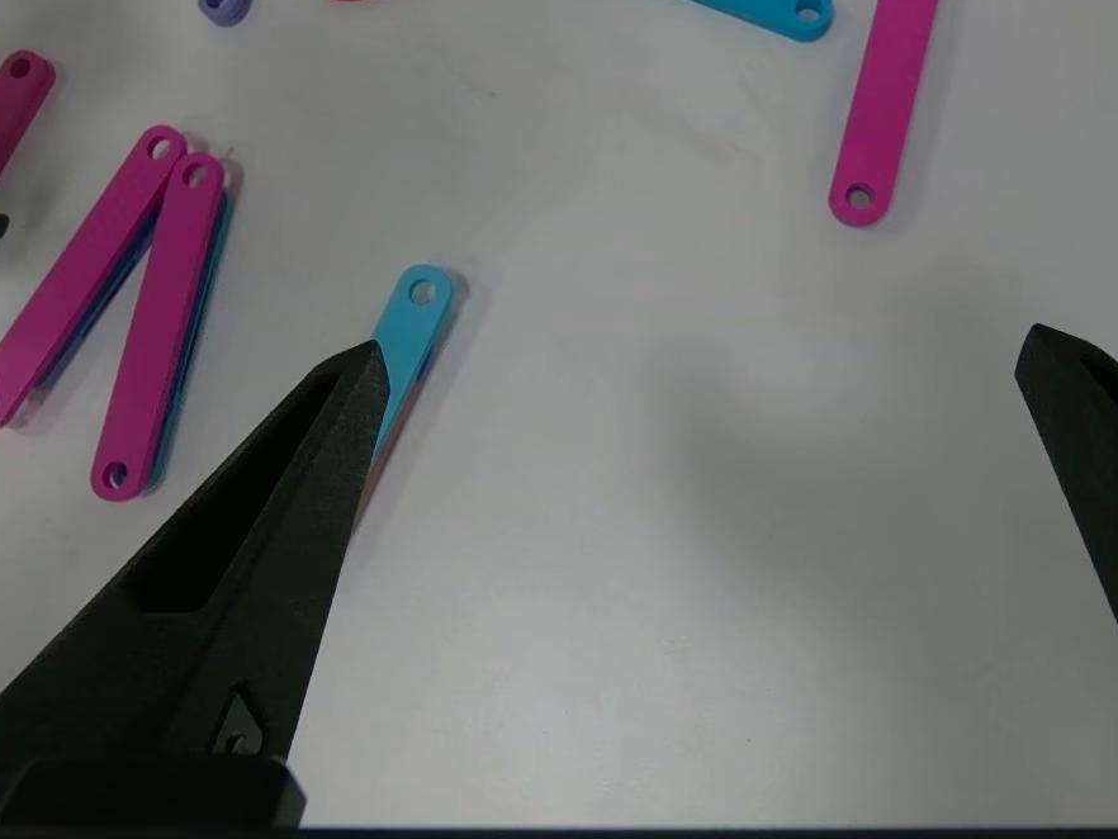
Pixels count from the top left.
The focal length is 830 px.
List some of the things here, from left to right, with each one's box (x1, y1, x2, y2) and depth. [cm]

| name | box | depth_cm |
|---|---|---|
| magenta plastic strip | [91, 153, 224, 502] | 29.0 |
| blue plastic strip | [373, 265, 456, 459] | 28.0 |

